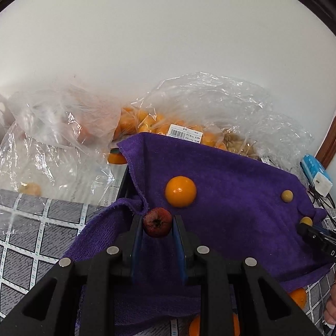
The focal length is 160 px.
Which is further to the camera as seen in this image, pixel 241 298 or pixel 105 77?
pixel 105 77

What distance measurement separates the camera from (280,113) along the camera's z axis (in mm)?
306

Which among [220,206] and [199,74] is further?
[199,74]

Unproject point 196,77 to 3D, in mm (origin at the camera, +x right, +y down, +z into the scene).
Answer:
(53, -160, 245)

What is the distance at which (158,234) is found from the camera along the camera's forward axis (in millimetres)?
102

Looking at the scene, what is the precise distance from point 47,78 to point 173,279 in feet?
1.472

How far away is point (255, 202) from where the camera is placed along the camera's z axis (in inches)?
8.36

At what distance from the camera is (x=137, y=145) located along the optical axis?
19.7cm

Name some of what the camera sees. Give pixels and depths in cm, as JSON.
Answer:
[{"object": "orange round fruit", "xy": [180, 191], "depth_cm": 15.8}, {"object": "purple towel", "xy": [232, 206], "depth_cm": 19.4}, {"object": "small dark red fruit", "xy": [157, 225], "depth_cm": 10.2}]

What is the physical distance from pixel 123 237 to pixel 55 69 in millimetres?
390

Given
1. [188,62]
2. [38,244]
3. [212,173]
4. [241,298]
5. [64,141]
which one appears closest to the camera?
[241,298]

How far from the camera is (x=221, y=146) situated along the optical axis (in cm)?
28.0

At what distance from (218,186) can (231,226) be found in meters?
0.065

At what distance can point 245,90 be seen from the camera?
244 mm

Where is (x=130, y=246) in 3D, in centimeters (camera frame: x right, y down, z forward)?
(-2.0, 4.2, 7.7)

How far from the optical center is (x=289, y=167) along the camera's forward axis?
335 mm

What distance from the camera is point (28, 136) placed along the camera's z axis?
0.472 ft

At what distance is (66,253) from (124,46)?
0.351m
